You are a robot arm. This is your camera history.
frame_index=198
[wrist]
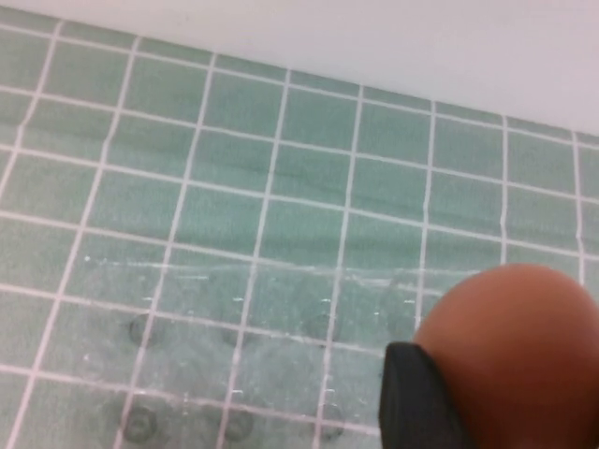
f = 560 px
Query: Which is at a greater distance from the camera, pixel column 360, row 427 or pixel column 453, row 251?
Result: In this photo, of pixel column 360, row 427 and pixel column 453, row 251, the more distant one is pixel column 453, row 251.
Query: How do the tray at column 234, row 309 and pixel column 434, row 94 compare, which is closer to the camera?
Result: The tray at column 234, row 309 and pixel column 434, row 94 differ in depth, and the closer of them is the tray at column 234, row 309.
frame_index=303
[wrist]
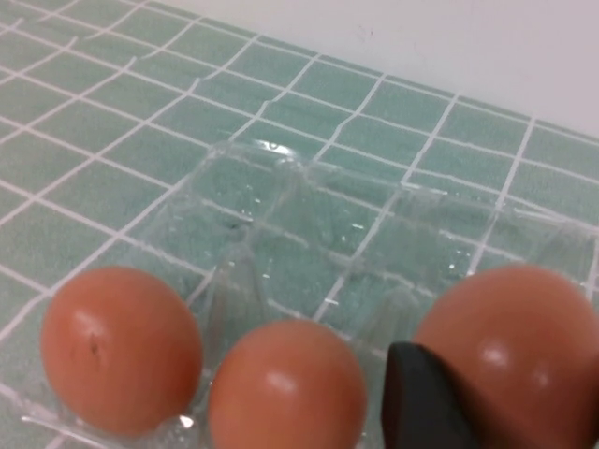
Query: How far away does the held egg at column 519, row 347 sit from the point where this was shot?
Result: The held egg at column 519, row 347 sits 4.6 inches from the camera.
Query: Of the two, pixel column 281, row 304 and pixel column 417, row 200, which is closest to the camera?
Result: Out of pixel column 281, row 304 and pixel column 417, row 200, closest to the camera is pixel column 281, row 304.
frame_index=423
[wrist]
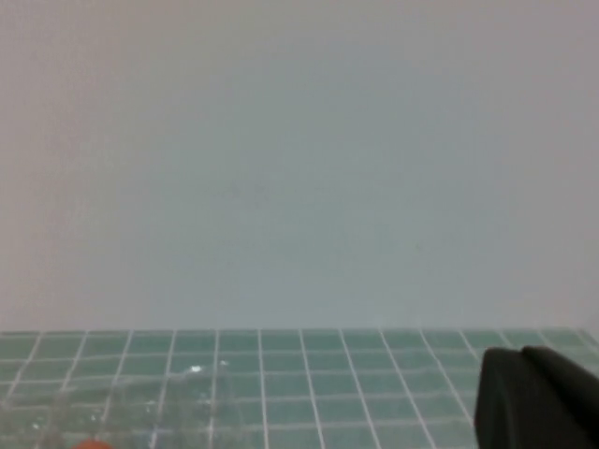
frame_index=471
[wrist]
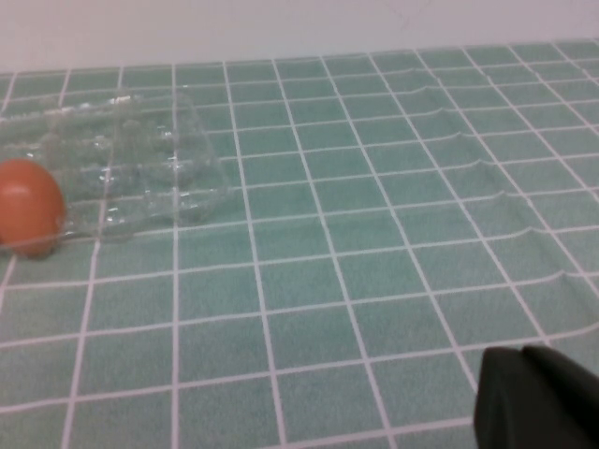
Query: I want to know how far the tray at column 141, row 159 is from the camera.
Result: The scene depth at the tray at column 141, row 159 is 16.7 inches.
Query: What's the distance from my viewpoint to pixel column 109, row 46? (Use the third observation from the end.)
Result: Judging by eye, pixel column 109, row 46 is 14.4 inches from the camera.
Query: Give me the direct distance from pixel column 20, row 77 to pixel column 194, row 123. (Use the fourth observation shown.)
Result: Straight-line distance, pixel column 20, row 77 to pixel column 194, row 123: 6.7 inches.
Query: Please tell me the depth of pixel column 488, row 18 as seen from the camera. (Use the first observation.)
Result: Pixel column 488, row 18 has a depth from the camera of 11.8 inches.
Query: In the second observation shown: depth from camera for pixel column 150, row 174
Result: Looking through the camera, pixel column 150, row 174 is about 11.1 inches away.
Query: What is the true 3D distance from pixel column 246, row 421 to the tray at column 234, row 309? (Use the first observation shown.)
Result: The Euclidean distance from pixel column 246, row 421 to the tray at column 234, row 309 measures 2.3 inches.
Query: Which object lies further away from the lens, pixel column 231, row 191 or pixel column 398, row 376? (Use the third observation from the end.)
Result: Between pixel column 398, row 376 and pixel column 231, row 191, the one that lies farther from the camera is pixel column 231, row 191.
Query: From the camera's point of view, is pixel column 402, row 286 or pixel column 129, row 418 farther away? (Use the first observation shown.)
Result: Between pixel column 129, row 418 and pixel column 402, row 286, the greater distance from the camera belongs to pixel column 402, row 286.
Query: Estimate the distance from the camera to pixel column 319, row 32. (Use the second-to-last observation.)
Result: The picture puts pixel column 319, row 32 at a depth of 20.5 inches.
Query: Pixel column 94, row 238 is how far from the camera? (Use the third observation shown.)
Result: The camera is separated from pixel column 94, row 238 by 23.1 inches.
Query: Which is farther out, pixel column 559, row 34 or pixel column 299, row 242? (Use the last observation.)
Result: Between pixel column 559, row 34 and pixel column 299, row 242, the more distant from the lens is pixel column 559, row 34.
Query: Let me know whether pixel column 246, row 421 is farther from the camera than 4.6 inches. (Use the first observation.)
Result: yes
